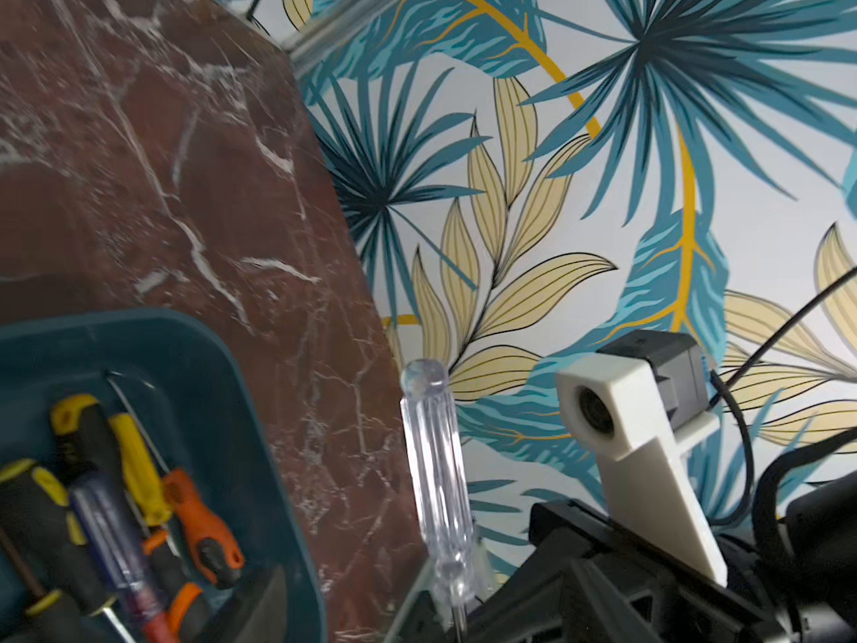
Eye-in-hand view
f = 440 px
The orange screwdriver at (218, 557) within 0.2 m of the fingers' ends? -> No.
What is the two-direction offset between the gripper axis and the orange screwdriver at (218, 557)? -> Left by 0.134 m, down by 0.170 m.
